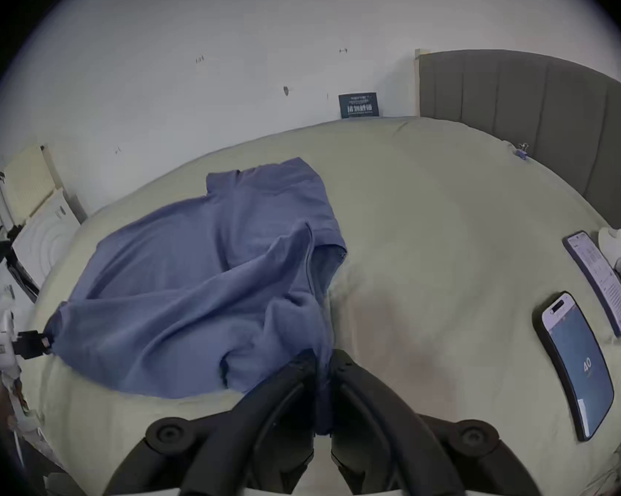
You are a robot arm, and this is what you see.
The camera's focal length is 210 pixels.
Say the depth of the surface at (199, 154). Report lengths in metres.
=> roughly 0.880m
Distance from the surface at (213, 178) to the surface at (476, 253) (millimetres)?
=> roughly 415mm
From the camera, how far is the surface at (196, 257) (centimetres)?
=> roughly 22.9cm
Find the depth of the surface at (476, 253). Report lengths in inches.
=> roughly 6.4in
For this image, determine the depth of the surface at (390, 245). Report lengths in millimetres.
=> roughly 195mm
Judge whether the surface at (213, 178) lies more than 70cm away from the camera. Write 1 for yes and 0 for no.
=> 0
